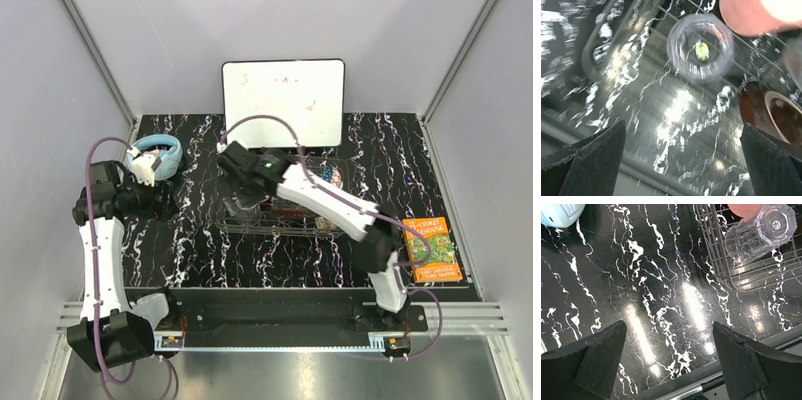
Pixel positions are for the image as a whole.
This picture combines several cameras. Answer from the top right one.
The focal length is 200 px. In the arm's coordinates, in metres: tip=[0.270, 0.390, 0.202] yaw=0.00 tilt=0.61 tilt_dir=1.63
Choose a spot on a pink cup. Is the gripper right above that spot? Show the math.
Pink cup: at (775, 1)
Spot straight below the gripper: (688, 83)
Offset right in the picture ~ 0.070 m
Offset up in the picture ~ 0.090 m
Picture right, in the arm's axes = (cos(yaw), sin(yaw)) = (cos(0.00), sin(0.00)) = (1.000, 0.000)
Picture up, in the arm's axes = (-sin(yaw), cos(yaw)) = (0.000, 1.000)
Move = offset right * picture right + offset up * picture up = 0.070 * (1.000, 0.000) + 0.090 * (0.000, 1.000) = (0.070, 0.090) m
Target = tip + move = (0.270, 0.390) + (0.070, 0.090) = (0.340, 0.480) m
Distance to move = sqrt(0.070**2 + 0.090**2) = 0.114 m
Lined up (within 0.02 m)? 0.114 >= 0.02, so no
